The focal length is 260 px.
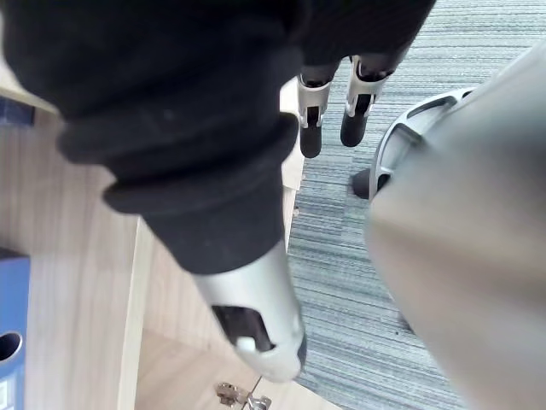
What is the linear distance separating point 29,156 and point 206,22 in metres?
0.262

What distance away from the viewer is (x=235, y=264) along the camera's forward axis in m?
0.060

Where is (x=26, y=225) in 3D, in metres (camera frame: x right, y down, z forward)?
(-0.206, 0.009, 0.222)

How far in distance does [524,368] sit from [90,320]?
26.5cm

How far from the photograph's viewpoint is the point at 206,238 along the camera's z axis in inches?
2.21

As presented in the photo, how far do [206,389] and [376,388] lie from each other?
36.7 cm

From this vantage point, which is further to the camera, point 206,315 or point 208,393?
point 206,315

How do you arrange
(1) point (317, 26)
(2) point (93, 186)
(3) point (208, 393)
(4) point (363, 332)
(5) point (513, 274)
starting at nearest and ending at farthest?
(1) point (317, 26) → (5) point (513, 274) → (2) point (93, 186) → (3) point (208, 393) → (4) point (363, 332)

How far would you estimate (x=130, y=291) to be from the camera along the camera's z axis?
190 millimetres

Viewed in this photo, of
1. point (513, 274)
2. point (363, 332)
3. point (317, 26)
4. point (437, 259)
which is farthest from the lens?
point (363, 332)

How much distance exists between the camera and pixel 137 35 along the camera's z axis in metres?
0.038

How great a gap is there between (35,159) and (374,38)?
0.266 metres

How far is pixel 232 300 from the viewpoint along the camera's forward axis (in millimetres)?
64

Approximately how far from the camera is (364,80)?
0.125 m

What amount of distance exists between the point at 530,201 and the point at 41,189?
31.8 centimetres

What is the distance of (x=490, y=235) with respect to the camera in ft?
0.403

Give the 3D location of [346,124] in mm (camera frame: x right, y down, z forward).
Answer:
(58, -64, 182)

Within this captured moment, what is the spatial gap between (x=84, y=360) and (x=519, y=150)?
312mm

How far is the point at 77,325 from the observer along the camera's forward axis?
20.7 cm

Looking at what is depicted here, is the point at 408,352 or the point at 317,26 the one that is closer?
the point at 317,26

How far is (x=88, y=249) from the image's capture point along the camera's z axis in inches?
7.91

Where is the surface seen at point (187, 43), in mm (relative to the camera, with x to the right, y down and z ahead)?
(-12, -27, 41)

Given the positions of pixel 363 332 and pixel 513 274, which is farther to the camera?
pixel 363 332
